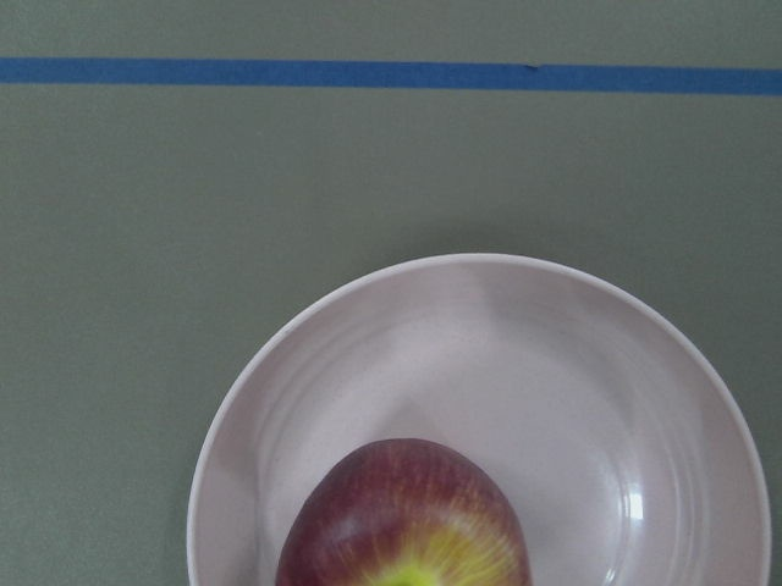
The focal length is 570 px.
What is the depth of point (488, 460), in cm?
21.4
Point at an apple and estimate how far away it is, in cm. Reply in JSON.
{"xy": [406, 513], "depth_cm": 15.3}
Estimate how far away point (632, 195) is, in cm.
21.6
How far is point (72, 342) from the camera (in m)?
0.222
